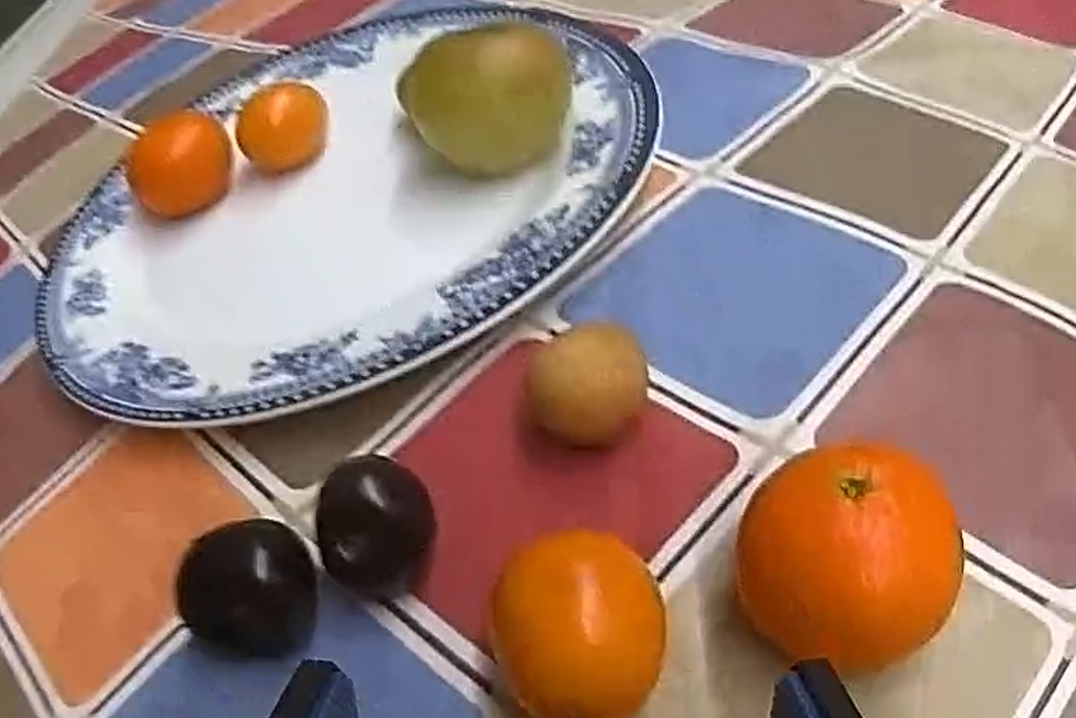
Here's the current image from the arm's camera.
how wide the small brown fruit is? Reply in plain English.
Side to side, the width of the small brown fruit is about 2.6 centimeters.
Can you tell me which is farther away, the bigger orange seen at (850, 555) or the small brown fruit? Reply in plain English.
Between the bigger orange seen at (850, 555) and the small brown fruit, the one lying at greater depth is the small brown fruit.
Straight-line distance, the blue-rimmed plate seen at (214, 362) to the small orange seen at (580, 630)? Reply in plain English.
The estimated distance from the small orange seen at (580, 630) to the blue-rimmed plate is 13.7 centimeters.
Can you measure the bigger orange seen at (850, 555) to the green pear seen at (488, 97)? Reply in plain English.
The bigger orange seen at (850, 555) and the green pear are 16.6 centimeters apart.
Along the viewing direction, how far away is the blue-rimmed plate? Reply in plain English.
The camera depth at the blue-rimmed plate is 22.0 centimeters.
